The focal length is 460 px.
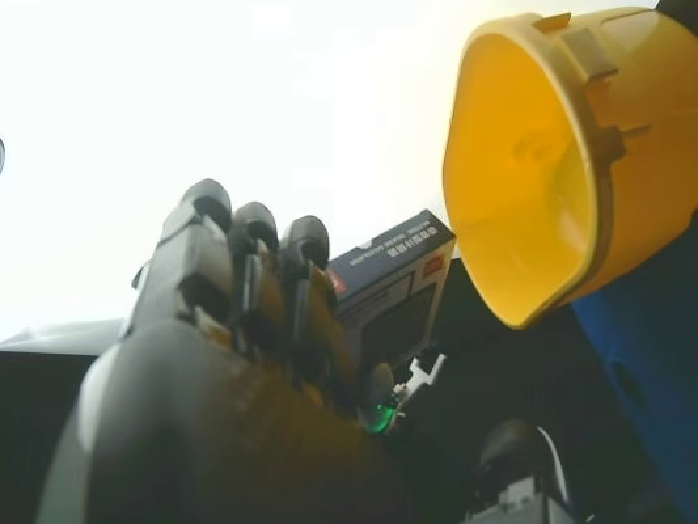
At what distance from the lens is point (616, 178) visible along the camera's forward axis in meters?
0.219

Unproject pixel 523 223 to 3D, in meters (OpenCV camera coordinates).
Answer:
(0.164, -0.037, 0.423)

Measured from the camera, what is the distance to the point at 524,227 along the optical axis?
1.386ft

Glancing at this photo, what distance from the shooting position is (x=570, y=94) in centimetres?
21.4

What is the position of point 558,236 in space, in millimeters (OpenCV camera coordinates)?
(192, -24, 406)

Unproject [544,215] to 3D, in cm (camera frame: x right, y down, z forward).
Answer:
(18.1, -4.4, 41.5)

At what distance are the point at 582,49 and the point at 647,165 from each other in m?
0.069

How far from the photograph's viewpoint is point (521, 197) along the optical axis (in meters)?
0.418

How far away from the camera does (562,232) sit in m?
0.404

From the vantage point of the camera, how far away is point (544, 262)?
407mm

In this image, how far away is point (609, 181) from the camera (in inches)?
8.60

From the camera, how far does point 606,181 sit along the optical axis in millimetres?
218

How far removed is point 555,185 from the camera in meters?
0.401
